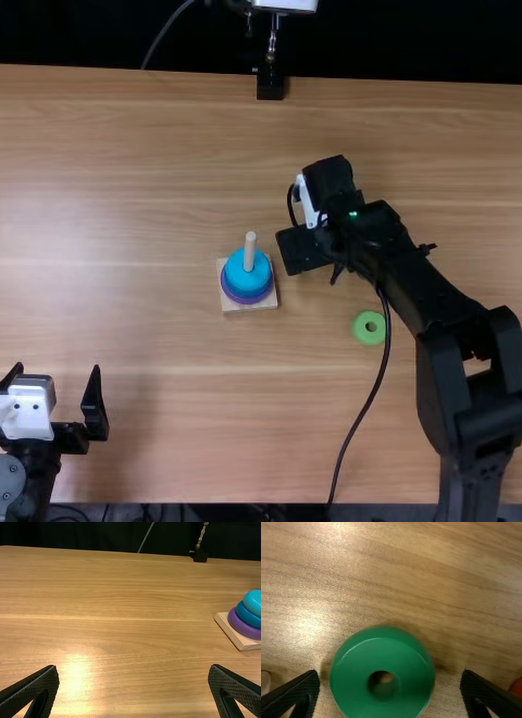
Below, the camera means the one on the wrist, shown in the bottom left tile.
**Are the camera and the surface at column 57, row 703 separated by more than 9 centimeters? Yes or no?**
yes

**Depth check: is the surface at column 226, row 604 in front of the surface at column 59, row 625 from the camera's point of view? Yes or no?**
no

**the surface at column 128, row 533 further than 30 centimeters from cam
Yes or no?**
yes

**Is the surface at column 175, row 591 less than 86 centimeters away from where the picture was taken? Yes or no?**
yes

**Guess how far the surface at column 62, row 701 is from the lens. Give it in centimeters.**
19.4 centimeters

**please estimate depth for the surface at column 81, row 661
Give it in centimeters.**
23.8 centimeters

